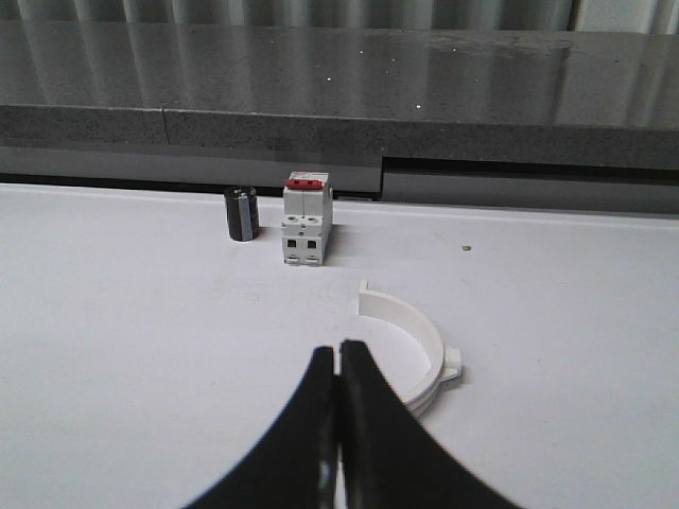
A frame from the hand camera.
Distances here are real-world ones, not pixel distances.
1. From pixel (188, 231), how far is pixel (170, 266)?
6 centimetres.
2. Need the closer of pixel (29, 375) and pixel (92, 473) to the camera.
Pixel (92, 473).
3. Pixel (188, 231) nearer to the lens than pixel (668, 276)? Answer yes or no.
No.
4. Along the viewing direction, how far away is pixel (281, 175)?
58 centimetres.
